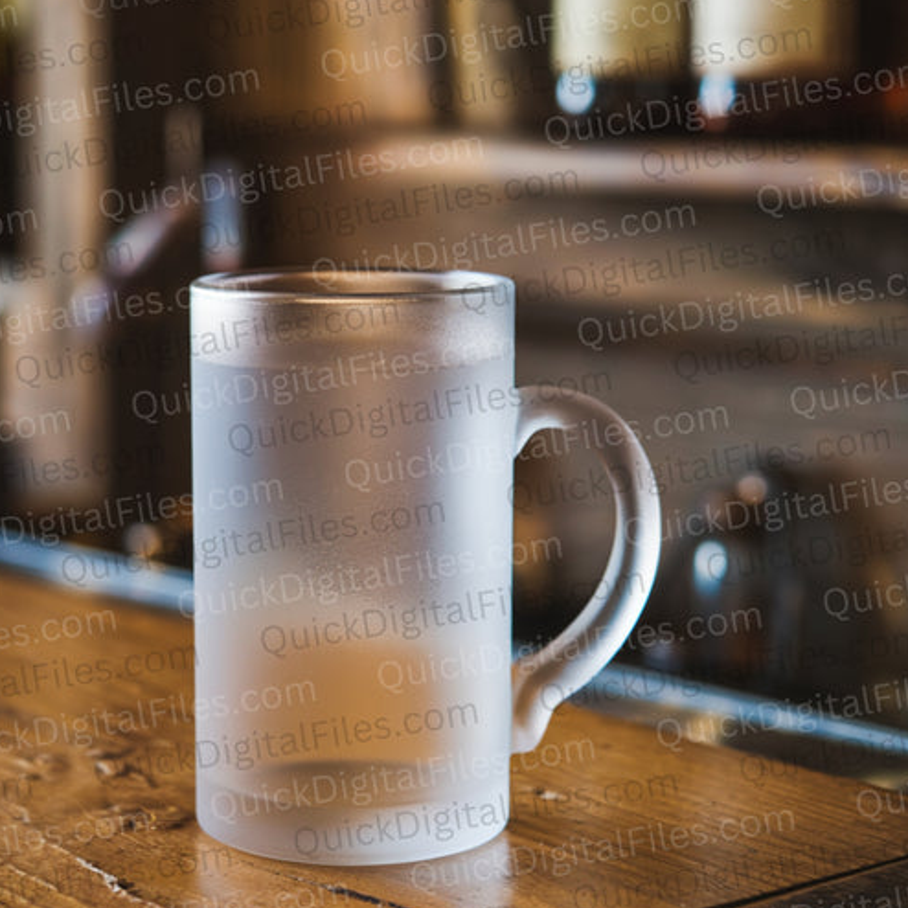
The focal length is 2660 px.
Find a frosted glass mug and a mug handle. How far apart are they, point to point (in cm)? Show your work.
Frosted glass mug: at (374, 563), depth ≈ 66.4 cm
Mug handle: at (618, 574), depth ≈ 68.1 cm
Offset across the image ≈ 6.3 cm
Depth offset = 68.1 − 66.4 = 1.7 cm
Straight-line distance = √(offset across the image² + depth offset²) = √(6.3² + 1.7²) = 6.5 cm
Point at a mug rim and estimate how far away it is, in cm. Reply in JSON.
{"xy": [350, 283], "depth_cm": 70.9}
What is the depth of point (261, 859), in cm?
67.7
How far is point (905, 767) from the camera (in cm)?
79.4
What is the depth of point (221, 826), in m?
0.69
